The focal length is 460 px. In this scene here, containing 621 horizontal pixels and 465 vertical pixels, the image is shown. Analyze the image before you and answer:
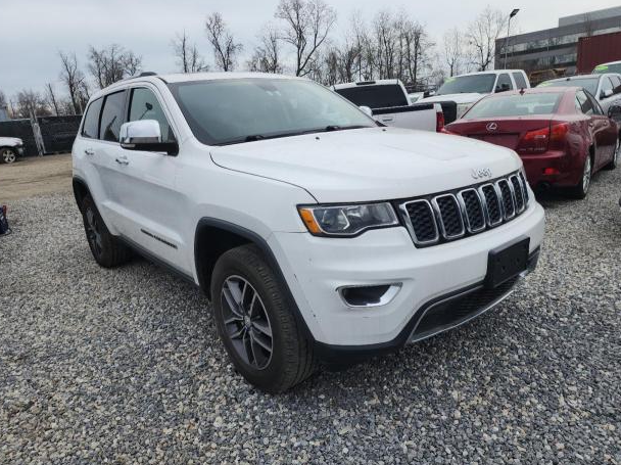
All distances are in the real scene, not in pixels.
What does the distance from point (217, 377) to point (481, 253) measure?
5.42ft

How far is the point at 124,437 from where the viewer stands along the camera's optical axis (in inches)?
91.3

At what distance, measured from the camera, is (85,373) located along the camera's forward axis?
9.60 feet

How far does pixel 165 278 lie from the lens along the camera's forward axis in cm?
444

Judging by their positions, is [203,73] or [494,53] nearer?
[203,73]

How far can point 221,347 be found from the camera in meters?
3.07

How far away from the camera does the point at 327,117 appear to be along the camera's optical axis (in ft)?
10.9

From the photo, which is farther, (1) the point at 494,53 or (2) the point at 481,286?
(1) the point at 494,53

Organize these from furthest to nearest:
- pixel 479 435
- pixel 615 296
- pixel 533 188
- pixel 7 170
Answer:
pixel 7 170 > pixel 533 188 > pixel 615 296 > pixel 479 435

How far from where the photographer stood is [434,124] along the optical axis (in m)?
6.48

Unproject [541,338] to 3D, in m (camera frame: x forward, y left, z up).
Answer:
(2.87, -1.44, -0.66)

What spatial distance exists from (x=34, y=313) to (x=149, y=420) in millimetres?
2193

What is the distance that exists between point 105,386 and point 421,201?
212 cm

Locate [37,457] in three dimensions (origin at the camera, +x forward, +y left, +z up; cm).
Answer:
(224, 131, -108)

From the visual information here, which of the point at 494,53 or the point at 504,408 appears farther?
the point at 494,53

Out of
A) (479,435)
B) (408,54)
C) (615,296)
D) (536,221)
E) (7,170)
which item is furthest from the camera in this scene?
(408,54)

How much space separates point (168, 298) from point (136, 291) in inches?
17.1

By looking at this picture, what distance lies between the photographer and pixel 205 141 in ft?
8.95

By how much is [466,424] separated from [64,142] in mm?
24510

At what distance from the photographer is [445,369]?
263 cm

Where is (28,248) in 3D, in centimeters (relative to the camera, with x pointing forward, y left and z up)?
(622, 377, -22)

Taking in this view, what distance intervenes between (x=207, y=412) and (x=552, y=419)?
5.60 ft

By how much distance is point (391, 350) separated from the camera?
2.05m
